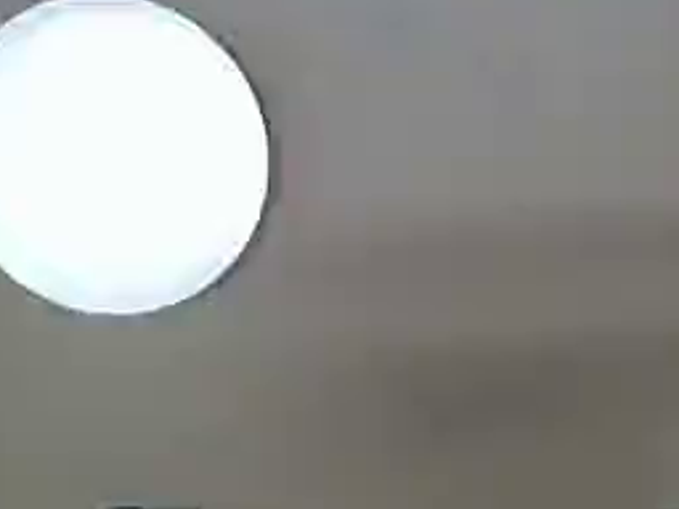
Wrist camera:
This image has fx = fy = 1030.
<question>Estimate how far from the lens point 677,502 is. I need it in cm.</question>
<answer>61.1 cm.</answer>
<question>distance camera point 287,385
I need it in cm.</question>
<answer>The camera is 63.6 cm from point 287,385.</answer>
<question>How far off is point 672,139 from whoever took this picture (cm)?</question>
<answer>57.5 cm or so.</answer>
